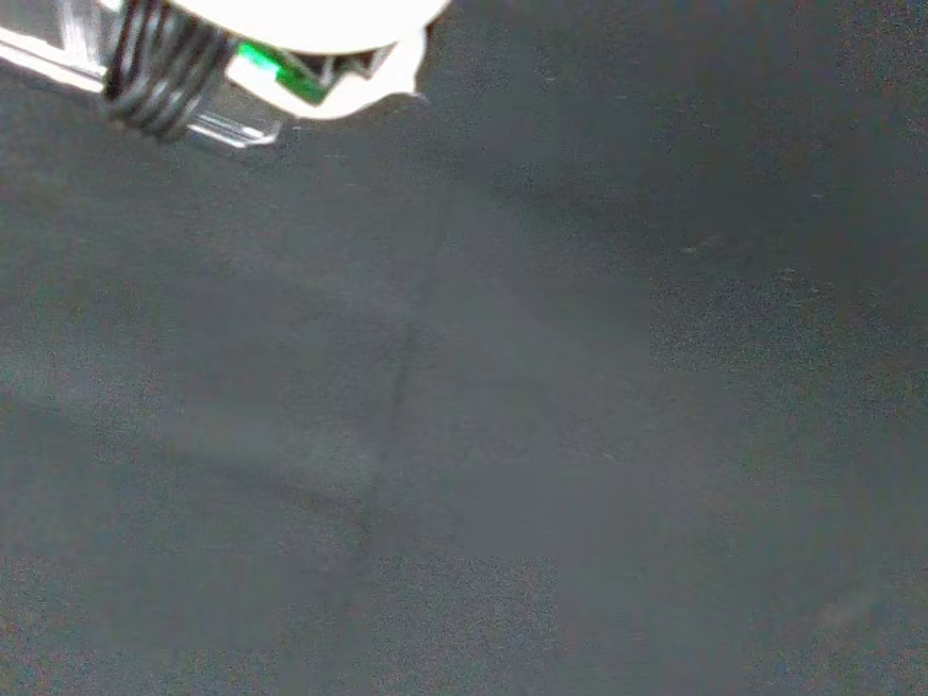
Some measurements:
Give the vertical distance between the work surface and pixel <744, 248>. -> 0 mm
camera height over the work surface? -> 321 mm
